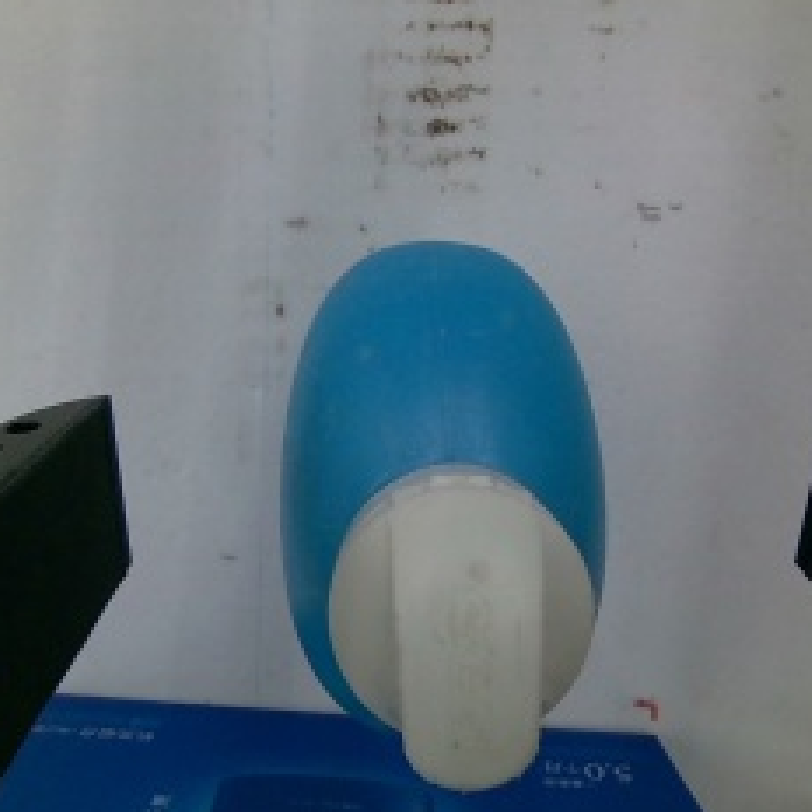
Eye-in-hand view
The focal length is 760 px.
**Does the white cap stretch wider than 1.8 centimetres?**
Yes.

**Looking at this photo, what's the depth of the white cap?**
8.4 centimetres.

